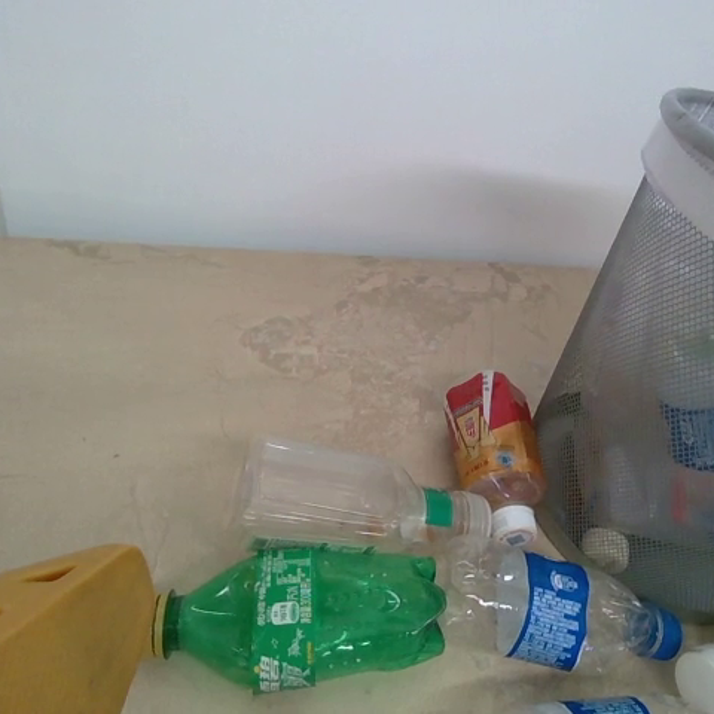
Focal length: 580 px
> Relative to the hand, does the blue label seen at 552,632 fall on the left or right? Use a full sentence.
The side of the gripper that the blue label seen at 552,632 is on is the right.
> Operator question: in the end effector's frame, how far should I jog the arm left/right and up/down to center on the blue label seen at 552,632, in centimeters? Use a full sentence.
In gripper coordinates, pointing the fingers straight at the blue label seen at 552,632 calls for a shift of 6.8 cm right and 21.5 cm down.
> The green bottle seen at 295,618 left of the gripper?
yes
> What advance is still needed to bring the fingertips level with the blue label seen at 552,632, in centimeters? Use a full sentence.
In the gripper's forward direction, the gap from the tips to the blue label seen at 552,632 measures 15.6 cm.
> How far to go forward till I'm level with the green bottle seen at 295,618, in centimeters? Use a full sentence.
The axial distance from the jaws to the green bottle seen at 295,618 is 13.3 cm.
